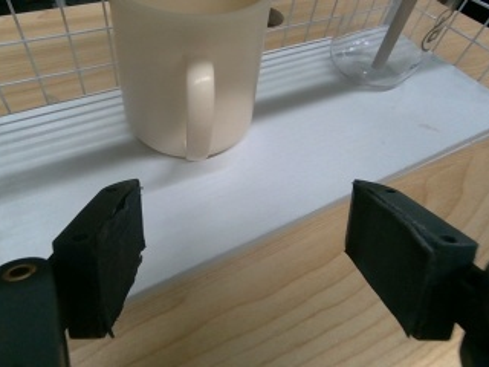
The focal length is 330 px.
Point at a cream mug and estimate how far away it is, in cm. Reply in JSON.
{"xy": [190, 72], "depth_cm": 13.6}
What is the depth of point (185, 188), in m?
0.20
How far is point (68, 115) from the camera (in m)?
0.22
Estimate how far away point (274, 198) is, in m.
0.20
